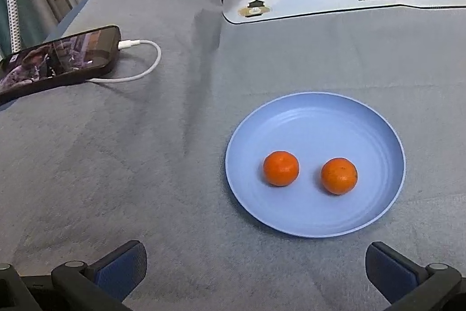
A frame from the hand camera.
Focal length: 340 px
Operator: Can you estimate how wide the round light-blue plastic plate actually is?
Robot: about 19.9 cm
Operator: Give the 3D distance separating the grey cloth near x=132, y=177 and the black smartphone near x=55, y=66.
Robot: about 14.3 cm
